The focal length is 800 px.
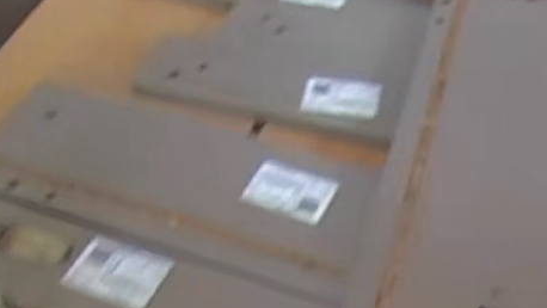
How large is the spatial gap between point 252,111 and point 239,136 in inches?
1.15

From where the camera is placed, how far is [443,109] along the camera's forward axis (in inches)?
24.33

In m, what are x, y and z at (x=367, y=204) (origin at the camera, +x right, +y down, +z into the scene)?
(0.066, 0.036, 0.557)

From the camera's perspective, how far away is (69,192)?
1.893ft

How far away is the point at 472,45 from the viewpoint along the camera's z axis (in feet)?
2.213

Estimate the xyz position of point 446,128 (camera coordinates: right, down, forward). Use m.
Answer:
(0.132, -0.020, 0.605)

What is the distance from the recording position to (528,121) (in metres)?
0.630

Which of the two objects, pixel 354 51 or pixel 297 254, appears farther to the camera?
pixel 354 51

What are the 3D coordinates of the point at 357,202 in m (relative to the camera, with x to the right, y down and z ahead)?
(0.059, 0.034, 0.560)

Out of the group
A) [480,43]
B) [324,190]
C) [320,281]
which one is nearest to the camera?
[320,281]

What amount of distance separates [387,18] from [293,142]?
16.5cm

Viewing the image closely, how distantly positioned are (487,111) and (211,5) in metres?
0.281

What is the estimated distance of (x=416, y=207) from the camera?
1.821ft

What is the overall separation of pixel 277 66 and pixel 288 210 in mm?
168

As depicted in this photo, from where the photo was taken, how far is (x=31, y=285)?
516 mm

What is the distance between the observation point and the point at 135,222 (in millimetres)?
550

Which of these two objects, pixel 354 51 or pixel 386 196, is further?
pixel 354 51

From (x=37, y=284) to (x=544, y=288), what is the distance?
0.323 meters

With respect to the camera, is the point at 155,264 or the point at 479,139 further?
the point at 479,139

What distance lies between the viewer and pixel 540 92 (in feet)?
2.153

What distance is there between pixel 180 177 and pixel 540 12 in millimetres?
365

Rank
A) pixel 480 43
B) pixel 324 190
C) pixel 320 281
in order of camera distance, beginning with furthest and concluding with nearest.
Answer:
pixel 480 43, pixel 324 190, pixel 320 281

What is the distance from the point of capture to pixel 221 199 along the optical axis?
1.848ft
